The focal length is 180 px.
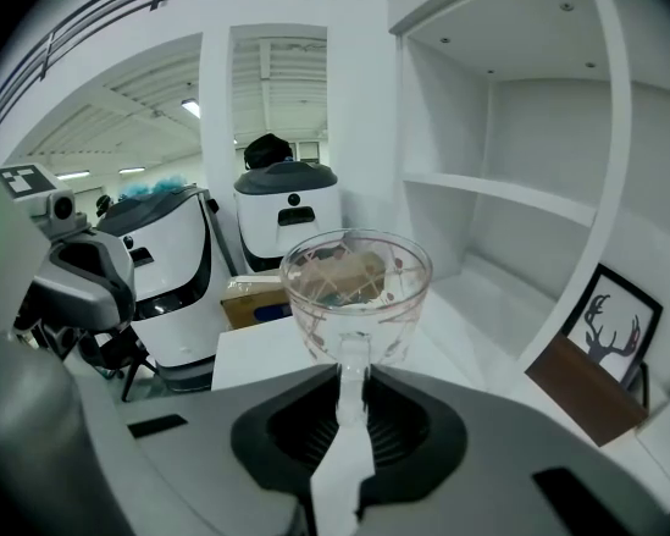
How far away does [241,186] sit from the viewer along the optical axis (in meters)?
0.774

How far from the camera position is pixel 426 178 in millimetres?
228

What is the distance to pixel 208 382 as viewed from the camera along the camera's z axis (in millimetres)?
842

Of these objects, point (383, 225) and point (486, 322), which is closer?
point (486, 322)

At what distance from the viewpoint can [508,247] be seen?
11.99 inches

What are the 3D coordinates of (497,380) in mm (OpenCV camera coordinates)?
(234, 164, 181)

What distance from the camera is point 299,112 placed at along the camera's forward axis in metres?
3.391

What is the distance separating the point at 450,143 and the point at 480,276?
31.2cm

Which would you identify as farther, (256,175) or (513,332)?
(256,175)

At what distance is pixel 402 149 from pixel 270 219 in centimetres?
65.5

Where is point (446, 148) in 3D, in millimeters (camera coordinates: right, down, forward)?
(192, -218, 264)

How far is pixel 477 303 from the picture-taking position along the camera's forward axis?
0.319 m

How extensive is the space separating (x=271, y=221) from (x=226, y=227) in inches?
28.74

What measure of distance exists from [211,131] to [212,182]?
0.389 m

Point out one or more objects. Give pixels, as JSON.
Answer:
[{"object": "cup", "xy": [356, 287]}]

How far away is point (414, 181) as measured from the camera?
0.254 metres

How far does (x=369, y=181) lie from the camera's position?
0.845 m

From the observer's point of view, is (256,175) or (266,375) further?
(256,175)
